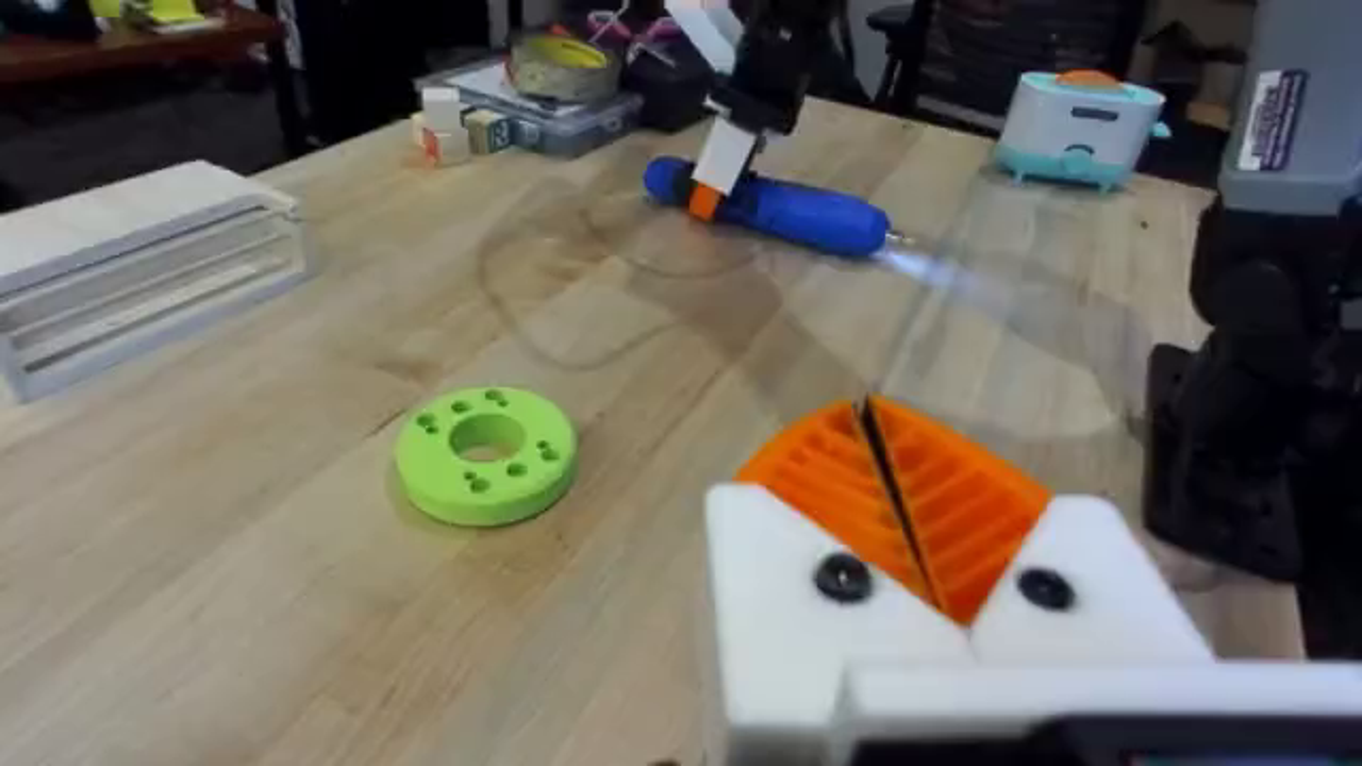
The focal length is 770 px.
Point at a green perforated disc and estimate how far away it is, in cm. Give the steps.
Position in the image: (490, 439)
Endpoints: (396, 456), (575, 456)
Span in pixels = 575 − 396 = 179 px
Real span ≈ 8.6 cm
Distance from the camera = focal length × real span / span in pixels = 770 × 8.6 / 179 = 37.0 cm
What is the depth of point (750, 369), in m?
0.488
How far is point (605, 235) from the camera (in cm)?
61.6
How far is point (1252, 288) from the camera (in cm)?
36.3
